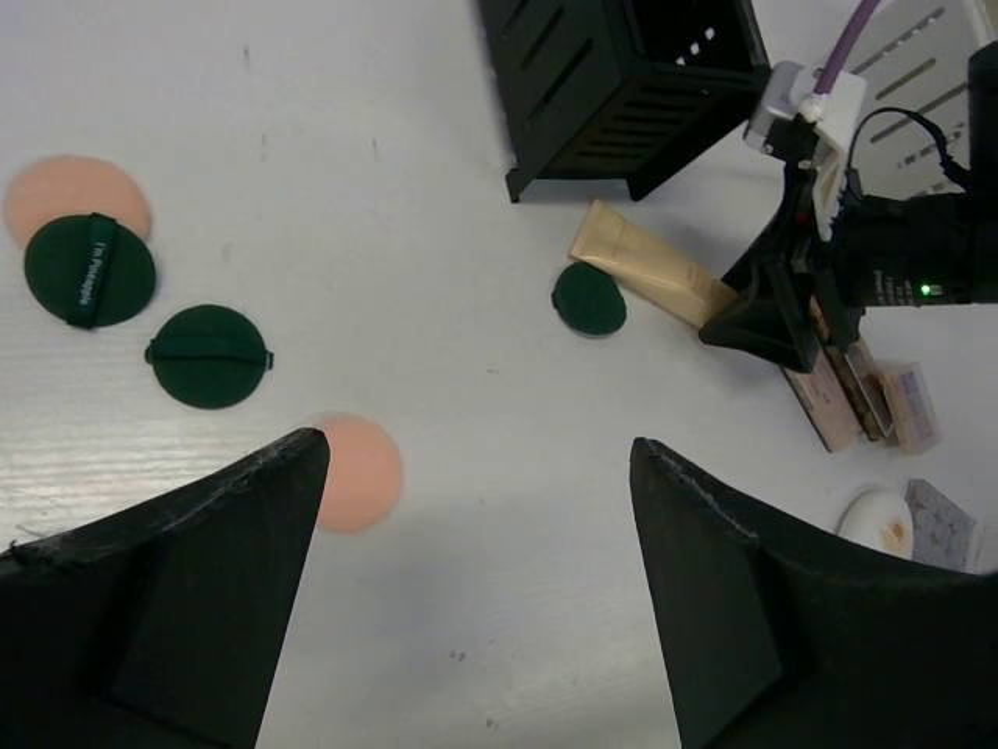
Suppose the beige tube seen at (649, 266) is slid to the right in the camera's view while the gripper stays still. Relative to the gripper, is the beige tube moving away from it or toward it?
away from it

To tow the beige tube closer to the centre of the photo, which side of it should the rope be tied to, right or left?
left

